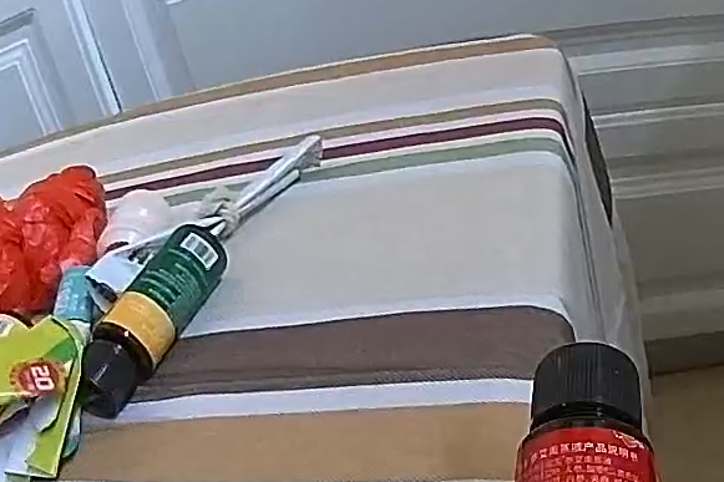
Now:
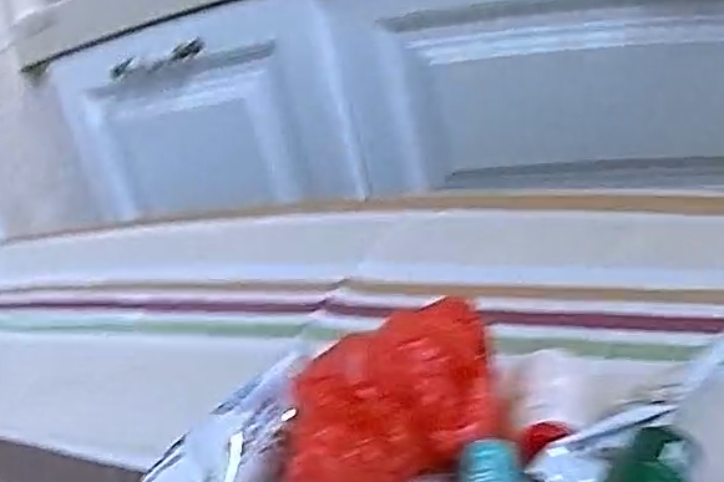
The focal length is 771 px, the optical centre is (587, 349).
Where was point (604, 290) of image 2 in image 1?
[228, 150]
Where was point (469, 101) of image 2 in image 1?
[205, 33]
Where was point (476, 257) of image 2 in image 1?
[143, 148]
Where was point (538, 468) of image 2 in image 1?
[94, 273]
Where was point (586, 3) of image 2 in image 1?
out of view
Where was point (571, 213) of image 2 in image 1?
[230, 99]
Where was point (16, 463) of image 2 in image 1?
out of view
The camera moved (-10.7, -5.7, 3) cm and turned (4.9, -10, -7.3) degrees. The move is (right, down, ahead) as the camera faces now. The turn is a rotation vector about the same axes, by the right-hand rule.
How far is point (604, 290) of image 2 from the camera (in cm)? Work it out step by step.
In image 1: (228, 150)
Lens distortion: too large to triangulate
Depth: about 33.1 cm
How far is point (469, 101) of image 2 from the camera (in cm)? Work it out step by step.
In image 1: (205, 33)
Lens distortion: too large to triangulate
Depth: about 69.1 cm
